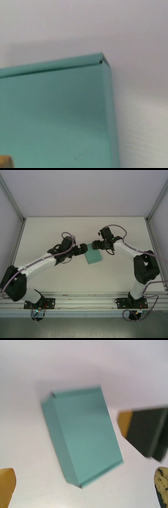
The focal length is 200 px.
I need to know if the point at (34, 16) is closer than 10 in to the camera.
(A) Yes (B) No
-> (A)
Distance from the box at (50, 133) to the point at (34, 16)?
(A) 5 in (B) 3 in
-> (A)
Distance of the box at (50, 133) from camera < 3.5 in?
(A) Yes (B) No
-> (B)
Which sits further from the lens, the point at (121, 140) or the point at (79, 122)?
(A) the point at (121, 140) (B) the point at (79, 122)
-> (A)
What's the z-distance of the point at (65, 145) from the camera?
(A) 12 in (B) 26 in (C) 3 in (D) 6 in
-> (D)
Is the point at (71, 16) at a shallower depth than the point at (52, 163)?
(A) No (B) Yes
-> (A)
